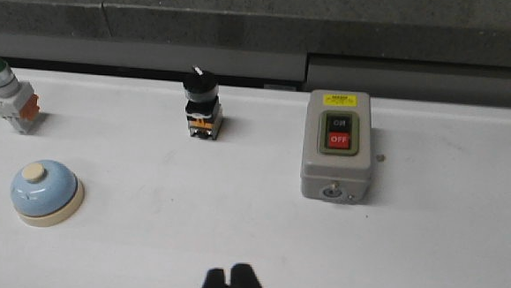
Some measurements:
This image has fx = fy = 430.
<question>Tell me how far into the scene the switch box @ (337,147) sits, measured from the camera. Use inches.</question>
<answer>14.8in</answer>
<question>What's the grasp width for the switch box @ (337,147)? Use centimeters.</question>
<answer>5.7cm</answer>
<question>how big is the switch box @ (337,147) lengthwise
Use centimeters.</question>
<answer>10.6cm</answer>
